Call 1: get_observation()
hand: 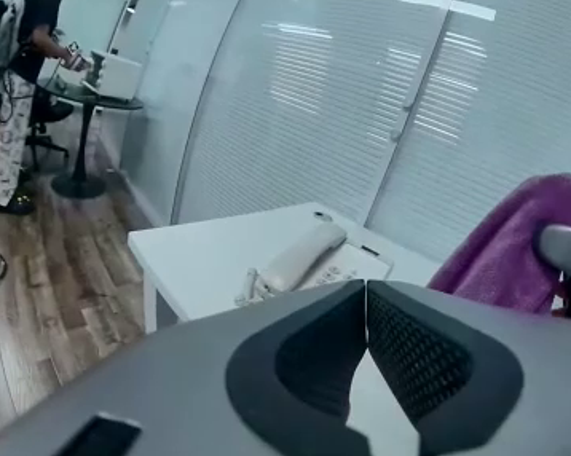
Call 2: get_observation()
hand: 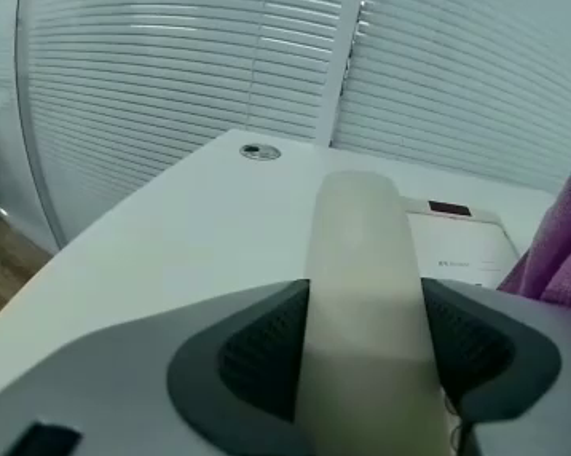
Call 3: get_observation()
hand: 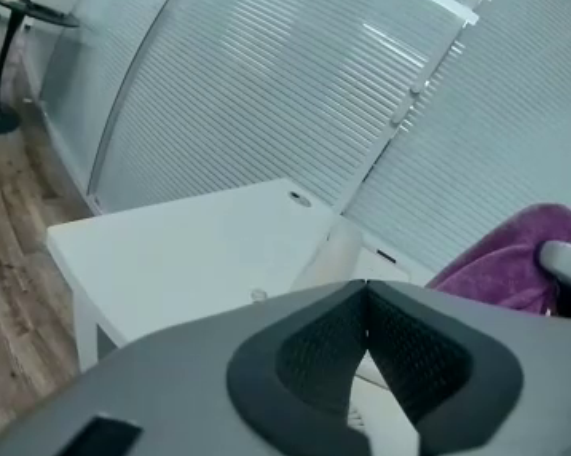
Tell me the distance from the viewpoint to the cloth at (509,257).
126 millimeters

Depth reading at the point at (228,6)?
683 millimeters

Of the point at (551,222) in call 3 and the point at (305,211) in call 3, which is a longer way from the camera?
the point at (305,211) in call 3

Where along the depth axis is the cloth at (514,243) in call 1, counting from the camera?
104 millimeters

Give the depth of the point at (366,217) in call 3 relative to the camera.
713 millimeters

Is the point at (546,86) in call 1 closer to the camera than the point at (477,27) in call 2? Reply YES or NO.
NO

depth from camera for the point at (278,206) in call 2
287 millimeters

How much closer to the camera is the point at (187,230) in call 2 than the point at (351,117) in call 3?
391 millimeters

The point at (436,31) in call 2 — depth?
286 millimeters

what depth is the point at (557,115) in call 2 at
286 millimeters

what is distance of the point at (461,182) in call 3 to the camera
570 millimeters

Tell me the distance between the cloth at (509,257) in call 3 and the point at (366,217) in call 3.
596 millimeters

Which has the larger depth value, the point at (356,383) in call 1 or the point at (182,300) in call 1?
the point at (182,300) in call 1

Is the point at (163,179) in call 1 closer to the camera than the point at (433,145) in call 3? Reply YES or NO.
NO

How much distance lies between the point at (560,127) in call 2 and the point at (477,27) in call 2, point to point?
350 millimeters

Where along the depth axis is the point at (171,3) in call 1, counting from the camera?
1502 millimeters

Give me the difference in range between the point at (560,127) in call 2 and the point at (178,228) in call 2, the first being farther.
55 millimeters

